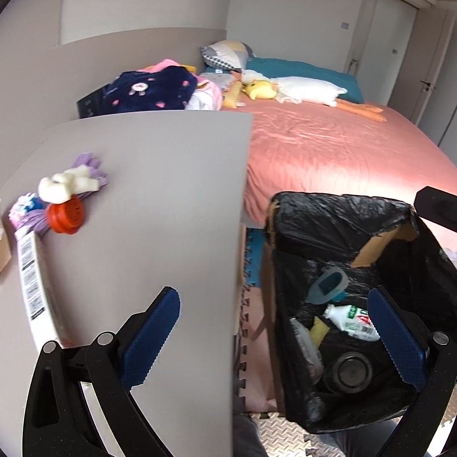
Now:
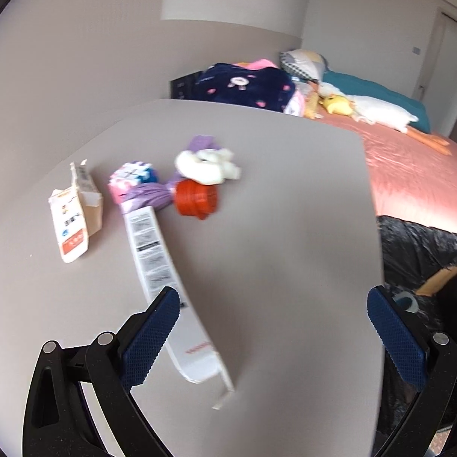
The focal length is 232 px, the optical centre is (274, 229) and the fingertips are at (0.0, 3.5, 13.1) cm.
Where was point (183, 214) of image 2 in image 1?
[57, 232]
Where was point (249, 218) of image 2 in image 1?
[108, 224]
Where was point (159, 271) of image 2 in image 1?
[32, 284]
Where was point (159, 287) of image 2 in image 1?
[31, 297]
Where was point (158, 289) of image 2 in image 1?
[31, 299]
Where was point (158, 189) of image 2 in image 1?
[40, 214]
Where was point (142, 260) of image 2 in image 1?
[24, 277]
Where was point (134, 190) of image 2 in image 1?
[22, 220]
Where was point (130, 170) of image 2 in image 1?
[22, 202]
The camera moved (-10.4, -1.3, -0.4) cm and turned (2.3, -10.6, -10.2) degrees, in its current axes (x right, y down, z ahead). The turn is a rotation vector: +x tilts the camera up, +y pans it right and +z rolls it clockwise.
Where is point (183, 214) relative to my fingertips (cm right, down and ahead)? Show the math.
Same point in image 1: (57, 232)
Lens distortion: too large to triangulate
Depth ≈ 20.2 cm
Right of the camera ≈ -8.4 cm
Down from the camera ≈ -1.5 cm
From the fingertips = (right, down, depth) − fingertips = (-8.4, -1.5, 20.2) − (0.0, 3.5, 13.1) = (-8.4, -5.0, 7.1) cm
Is that point where the fingertips would close? no
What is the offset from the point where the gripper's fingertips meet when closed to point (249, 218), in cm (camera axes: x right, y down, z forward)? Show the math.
Same point in image 1: (108, 224)
Lens distortion: too large to triangulate
Depth ≈ 22.7 cm
Right of the camera = (x − centre x) × depth / focal length = (249 − 274) × 22.7 / 232 = -2.4 cm
Down from the camera = (y − centre y) × depth / focal length = (218 − 229) × 22.7 / 232 = -1.1 cm
From the fingertips = (right, down, depth) − fingertips = (-2.4, -1.1, 22.7) − (0.0, 3.5, 13.1) = (-2.4, -4.6, 9.6) cm
Is that point where the fingertips would close? no
